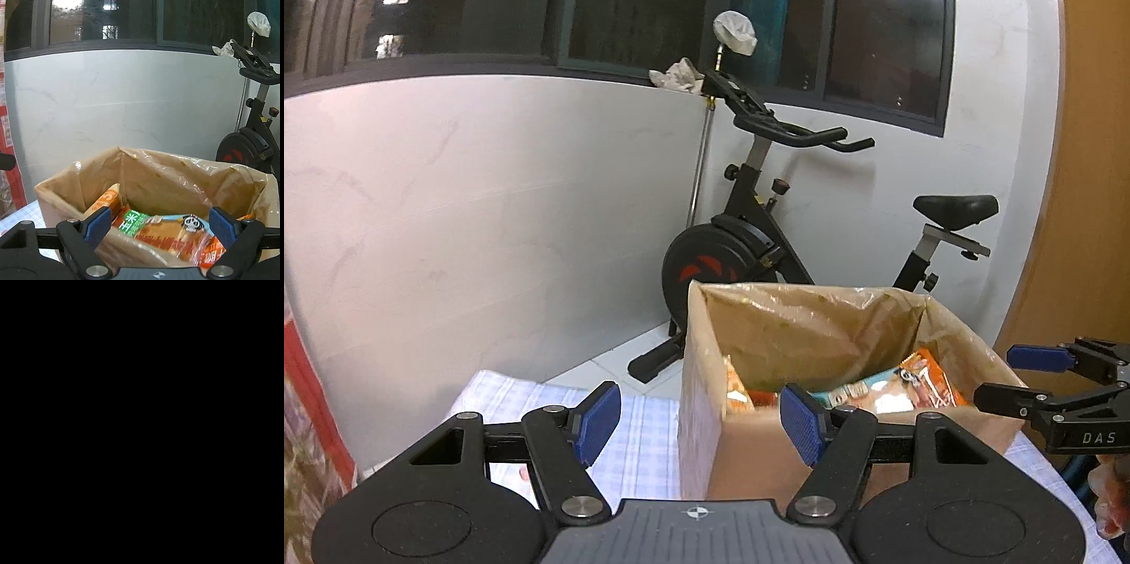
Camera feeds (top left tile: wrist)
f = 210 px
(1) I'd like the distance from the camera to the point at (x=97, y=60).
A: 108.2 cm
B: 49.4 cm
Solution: A
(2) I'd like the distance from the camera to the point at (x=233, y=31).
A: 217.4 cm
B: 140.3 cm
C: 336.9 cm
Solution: B
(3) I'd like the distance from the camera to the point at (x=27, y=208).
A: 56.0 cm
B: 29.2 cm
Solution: A
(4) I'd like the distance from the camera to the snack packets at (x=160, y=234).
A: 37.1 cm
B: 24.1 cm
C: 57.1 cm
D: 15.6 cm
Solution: B
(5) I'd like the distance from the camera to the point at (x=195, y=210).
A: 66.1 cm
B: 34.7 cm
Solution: B
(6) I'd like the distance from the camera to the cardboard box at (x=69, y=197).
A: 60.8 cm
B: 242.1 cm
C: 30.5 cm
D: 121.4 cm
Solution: C
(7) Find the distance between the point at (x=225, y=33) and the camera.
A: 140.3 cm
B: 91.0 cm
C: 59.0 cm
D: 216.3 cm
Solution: A
